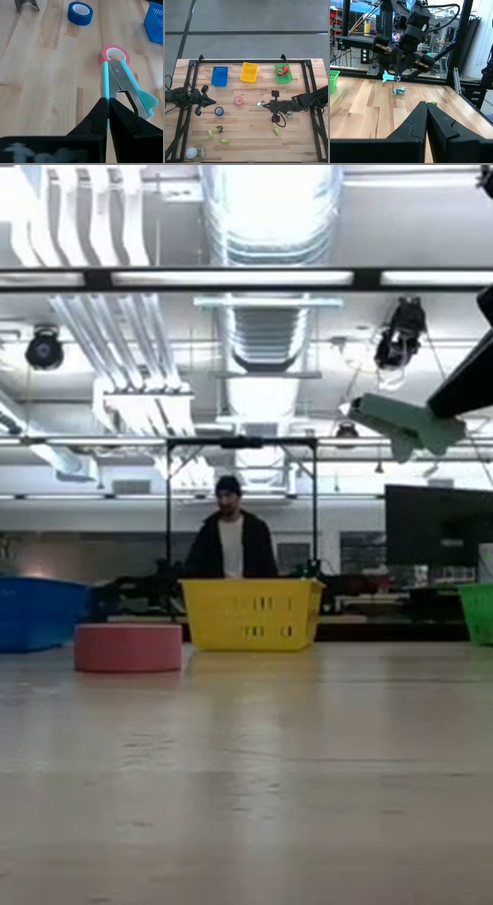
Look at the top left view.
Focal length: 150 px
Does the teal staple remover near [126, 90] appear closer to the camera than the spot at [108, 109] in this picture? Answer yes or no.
no
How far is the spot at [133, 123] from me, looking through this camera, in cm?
about 6.5 cm
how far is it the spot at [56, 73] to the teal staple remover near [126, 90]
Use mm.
about 175 mm
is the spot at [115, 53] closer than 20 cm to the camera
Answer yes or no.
no
